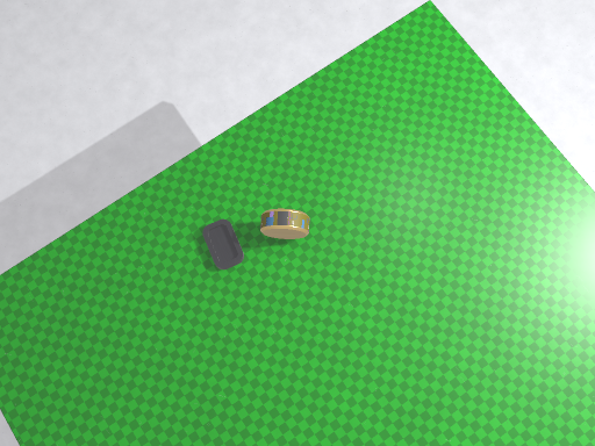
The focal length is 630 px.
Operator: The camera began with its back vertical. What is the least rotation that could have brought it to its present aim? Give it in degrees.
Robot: 75
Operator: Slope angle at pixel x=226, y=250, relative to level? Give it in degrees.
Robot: 0
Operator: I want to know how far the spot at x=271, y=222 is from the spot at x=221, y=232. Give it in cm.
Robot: 11.8
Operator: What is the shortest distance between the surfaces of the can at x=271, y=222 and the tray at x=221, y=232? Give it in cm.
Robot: 4.6
